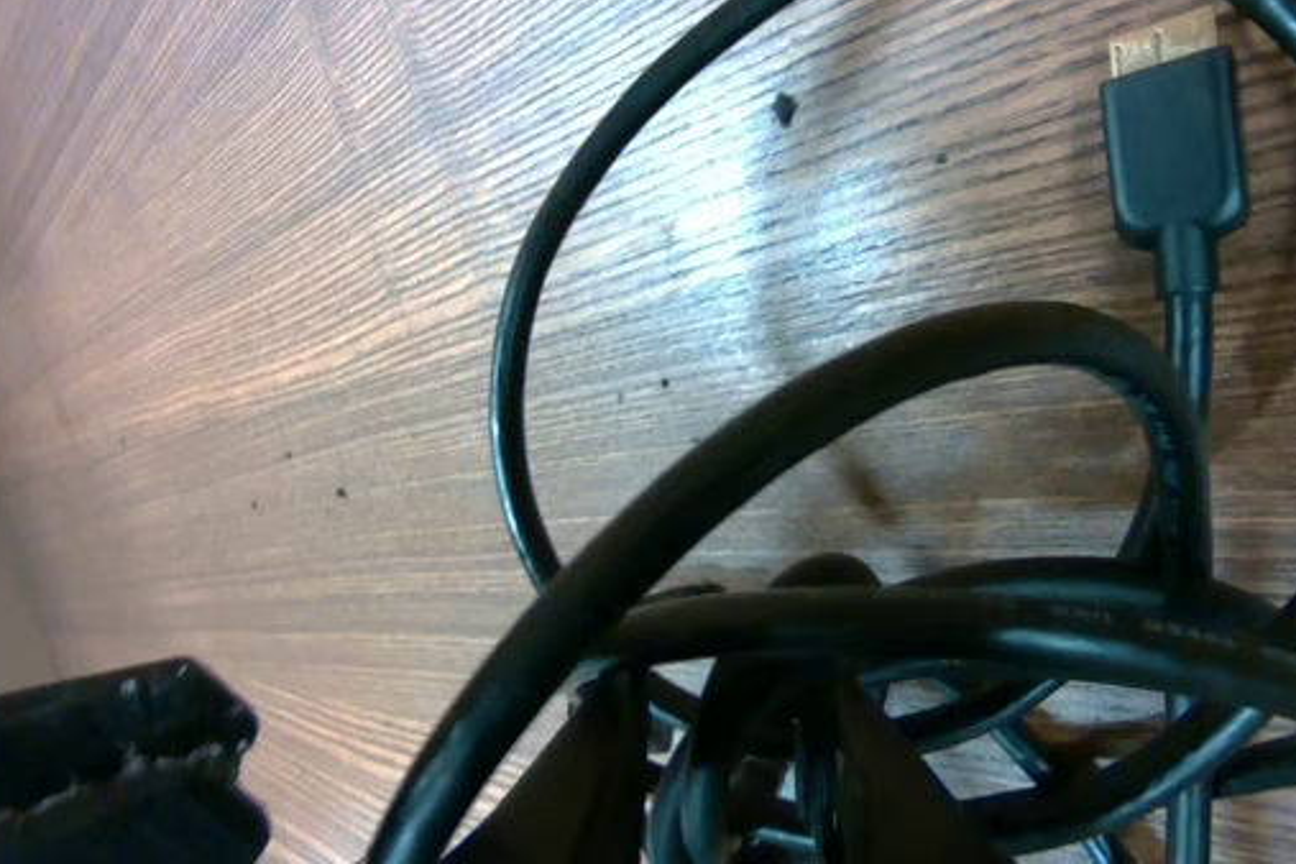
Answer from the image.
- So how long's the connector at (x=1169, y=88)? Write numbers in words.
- Thirty-five millimetres.
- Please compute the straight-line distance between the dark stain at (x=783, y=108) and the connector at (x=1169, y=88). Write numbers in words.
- Sixty-two millimetres.
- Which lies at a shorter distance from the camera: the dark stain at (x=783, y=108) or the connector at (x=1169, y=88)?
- The connector.
